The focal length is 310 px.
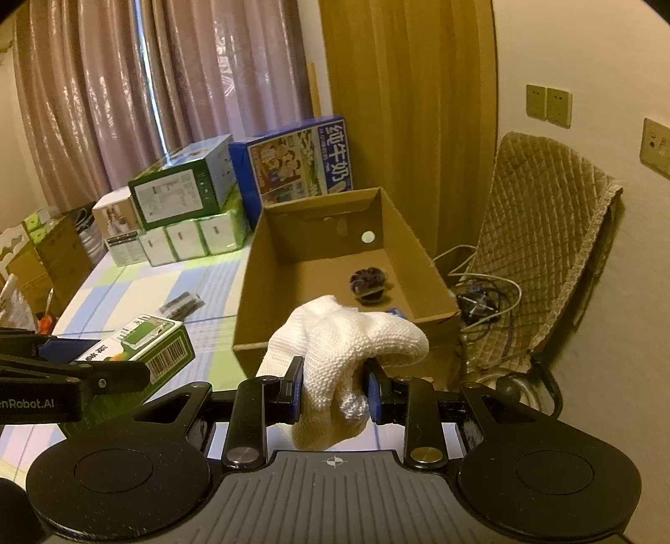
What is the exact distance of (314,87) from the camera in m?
0.985

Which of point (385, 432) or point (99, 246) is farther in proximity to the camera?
point (99, 246)

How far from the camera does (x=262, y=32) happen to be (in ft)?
3.693

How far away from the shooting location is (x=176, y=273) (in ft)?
2.116

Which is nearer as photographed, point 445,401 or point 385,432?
point 445,401

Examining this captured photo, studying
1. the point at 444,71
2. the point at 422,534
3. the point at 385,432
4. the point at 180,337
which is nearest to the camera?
the point at 422,534

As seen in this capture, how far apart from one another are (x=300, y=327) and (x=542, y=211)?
716 millimetres

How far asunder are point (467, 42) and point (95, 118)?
5.913 feet

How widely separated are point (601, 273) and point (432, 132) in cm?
58.5

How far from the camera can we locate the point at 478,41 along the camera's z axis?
0.607 meters

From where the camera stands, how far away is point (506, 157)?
0.703 metres

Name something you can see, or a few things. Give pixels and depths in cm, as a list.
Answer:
- white knitted cloth [344, 347]: 11.6 cm
- cardboard box [419, 268]: 38.3 cm

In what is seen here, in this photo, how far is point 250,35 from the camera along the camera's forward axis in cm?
113.3

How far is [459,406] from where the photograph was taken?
0.271 feet

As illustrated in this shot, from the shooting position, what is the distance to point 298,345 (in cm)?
14.8

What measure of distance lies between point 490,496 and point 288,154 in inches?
27.33

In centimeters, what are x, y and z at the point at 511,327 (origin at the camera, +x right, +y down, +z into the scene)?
(49.9, 10.7, 77.7)

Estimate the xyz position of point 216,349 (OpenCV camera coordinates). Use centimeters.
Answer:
(-18.2, 9.2, 45.5)
